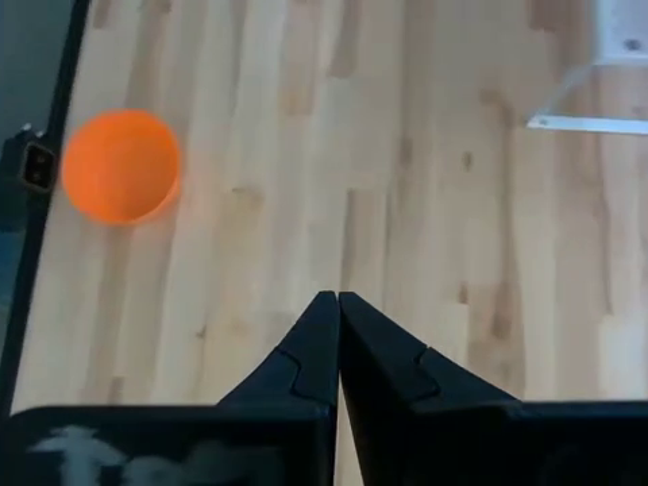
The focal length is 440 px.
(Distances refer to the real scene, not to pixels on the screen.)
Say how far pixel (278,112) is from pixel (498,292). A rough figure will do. 30 centimetres.
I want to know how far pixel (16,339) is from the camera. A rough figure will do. 43 centimetres.
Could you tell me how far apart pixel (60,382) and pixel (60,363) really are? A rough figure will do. 2 centimetres.
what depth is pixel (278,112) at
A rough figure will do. 48 centimetres.
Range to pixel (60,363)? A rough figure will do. 43 centimetres.
